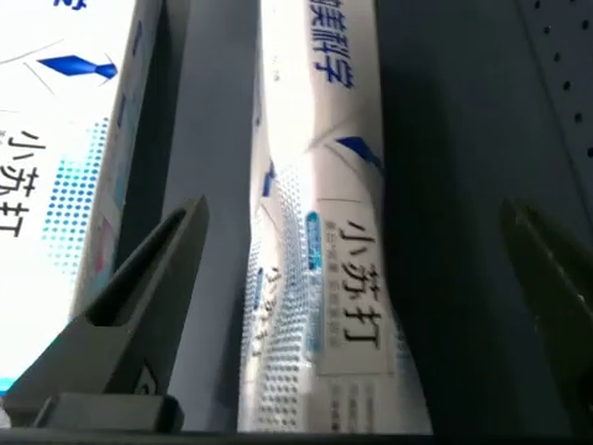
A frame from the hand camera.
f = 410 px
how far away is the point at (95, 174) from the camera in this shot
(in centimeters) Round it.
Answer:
15 cm
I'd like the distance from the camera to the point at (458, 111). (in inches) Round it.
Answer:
10 in
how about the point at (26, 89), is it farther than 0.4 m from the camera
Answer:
no
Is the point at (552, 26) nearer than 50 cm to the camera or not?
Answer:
yes
